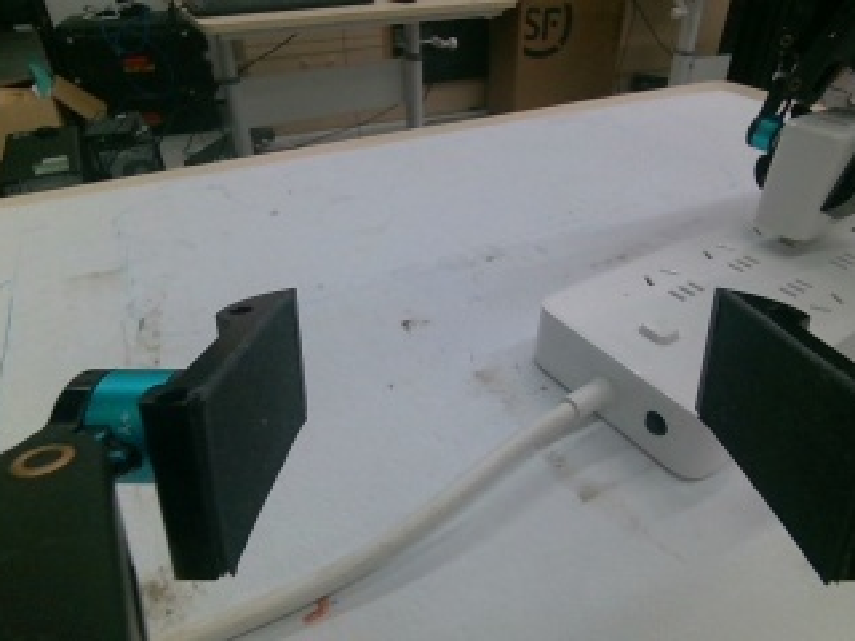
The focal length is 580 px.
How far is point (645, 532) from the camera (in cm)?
18.7
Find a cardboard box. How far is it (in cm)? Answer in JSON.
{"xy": [557, 38], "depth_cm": 260.3}
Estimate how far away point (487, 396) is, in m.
0.239
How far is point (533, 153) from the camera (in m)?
0.473
